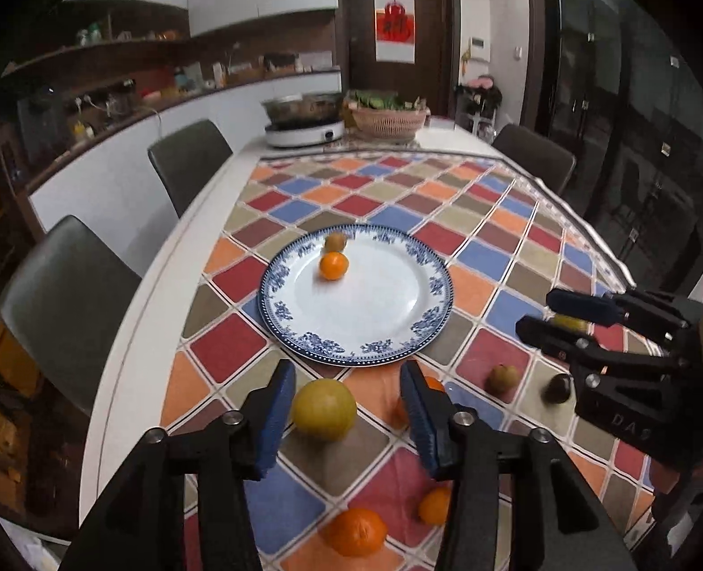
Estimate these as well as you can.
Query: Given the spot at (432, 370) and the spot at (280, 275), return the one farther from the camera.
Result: For the spot at (432, 370) versus the spot at (280, 275), the deeper object is the spot at (280, 275).
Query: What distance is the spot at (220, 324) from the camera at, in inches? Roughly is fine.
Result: In camera coordinates, the spot at (220, 324) has a depth of 11 inches.
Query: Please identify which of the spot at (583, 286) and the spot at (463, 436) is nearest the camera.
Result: Between the spot at (463, 436) and the spot at (583, 286), the nearer to the camera turns out to be the spot at (463, 436).
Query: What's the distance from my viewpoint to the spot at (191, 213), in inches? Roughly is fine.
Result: From the lens, the spot at (191, 213) is about 19 inches away.
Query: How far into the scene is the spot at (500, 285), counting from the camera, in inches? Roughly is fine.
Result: The spot at (500, 285) appears at a camera distance of 12 inches.
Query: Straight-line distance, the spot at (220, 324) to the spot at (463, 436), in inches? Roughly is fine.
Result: The straight-line distance between the spot at (220, 324) and the spot at (463, 436) is 11 inches.
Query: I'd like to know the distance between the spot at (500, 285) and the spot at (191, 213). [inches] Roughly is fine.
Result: A straight line from the spot at (500, 285) to the spot at (191, 213) would be 22 inches long.
